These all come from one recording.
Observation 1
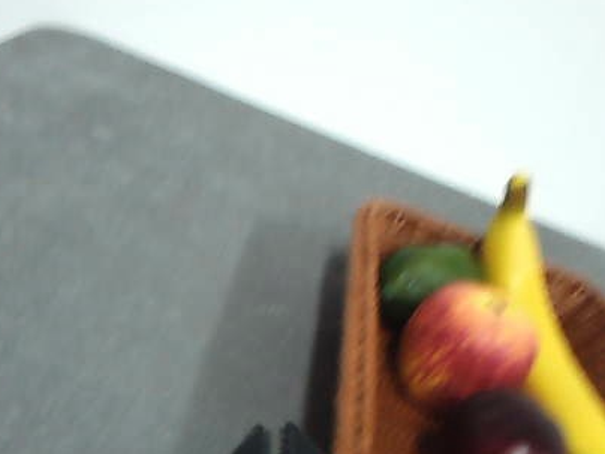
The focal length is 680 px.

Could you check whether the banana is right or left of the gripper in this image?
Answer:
Right
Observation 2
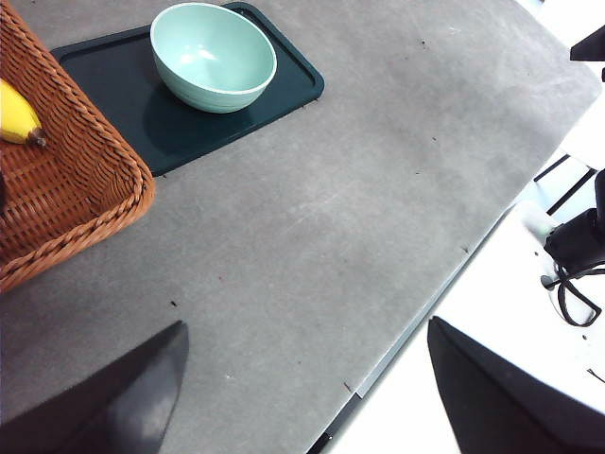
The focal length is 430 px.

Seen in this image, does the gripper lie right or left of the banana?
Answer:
Right
